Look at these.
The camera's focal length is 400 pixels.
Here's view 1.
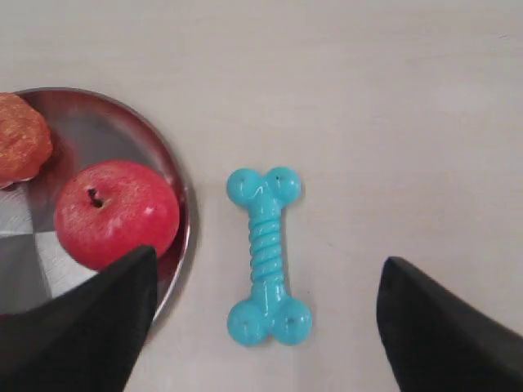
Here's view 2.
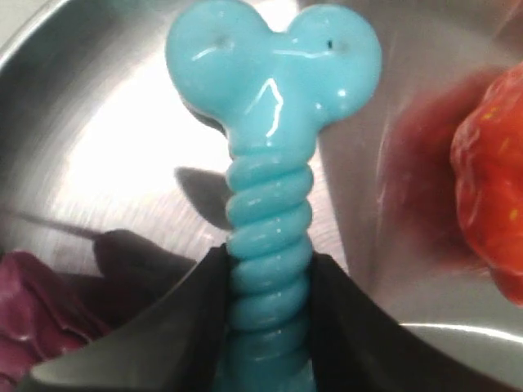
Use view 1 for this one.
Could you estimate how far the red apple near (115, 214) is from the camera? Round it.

27 cm

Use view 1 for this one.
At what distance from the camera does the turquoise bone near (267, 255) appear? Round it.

30 cm

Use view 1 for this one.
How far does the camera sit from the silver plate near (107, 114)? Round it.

36 cm

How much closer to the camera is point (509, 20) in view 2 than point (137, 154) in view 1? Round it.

22 cm

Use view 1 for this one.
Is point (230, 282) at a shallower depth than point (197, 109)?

Yes

